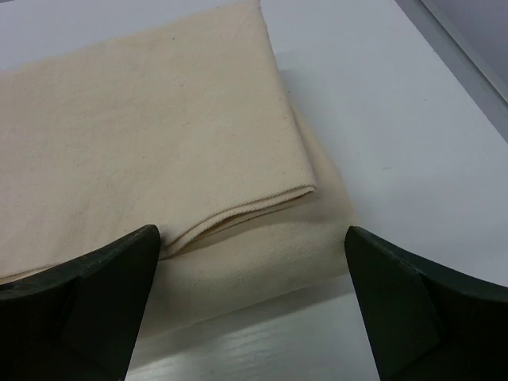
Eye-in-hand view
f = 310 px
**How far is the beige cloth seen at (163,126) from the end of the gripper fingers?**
7.5 cm

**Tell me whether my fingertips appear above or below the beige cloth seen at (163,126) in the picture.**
below

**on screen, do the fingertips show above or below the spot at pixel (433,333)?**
above

